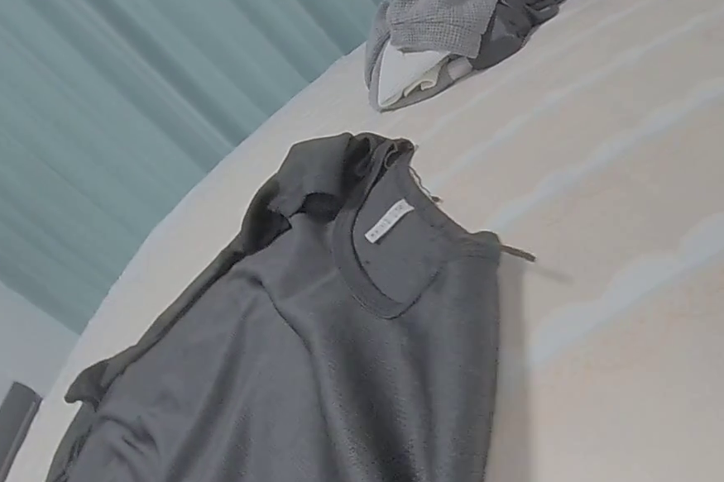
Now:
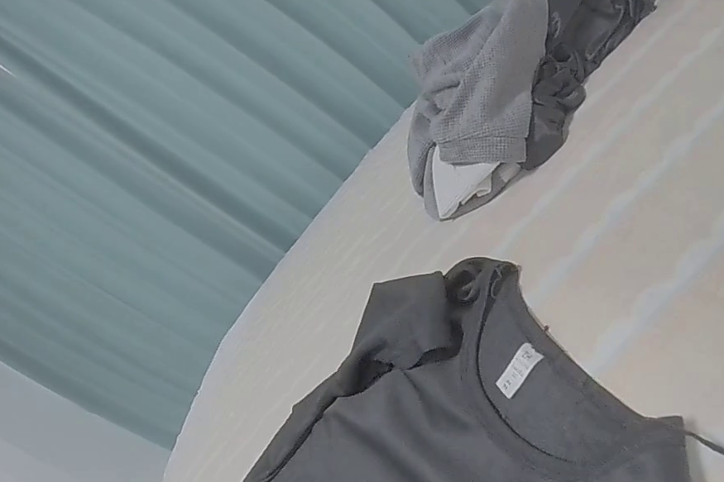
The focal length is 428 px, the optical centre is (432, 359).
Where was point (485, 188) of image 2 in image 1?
[429, 81]
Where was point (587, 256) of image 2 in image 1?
[505, 141]
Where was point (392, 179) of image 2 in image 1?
[351, 77]
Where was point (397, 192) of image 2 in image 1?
[351, 88]
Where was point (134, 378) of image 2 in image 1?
[60, 258]
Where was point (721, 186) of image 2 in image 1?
[661, 88]
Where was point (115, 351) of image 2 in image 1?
[45, 227]
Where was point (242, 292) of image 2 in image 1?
[185, 183]
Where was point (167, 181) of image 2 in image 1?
[129, 54]
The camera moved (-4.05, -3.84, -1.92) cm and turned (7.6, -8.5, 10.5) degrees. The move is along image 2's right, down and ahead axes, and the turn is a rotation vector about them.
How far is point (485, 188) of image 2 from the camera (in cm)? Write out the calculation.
Match in image 1: (429, 81)
Lens distortion: too large to triangulate
Depth by eye ~ 38.1 cm
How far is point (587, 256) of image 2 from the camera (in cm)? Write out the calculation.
Match in image 1: (505, 141)
Lens distortion: too large to triangulate
Depth by eye ~ 25.1 cm
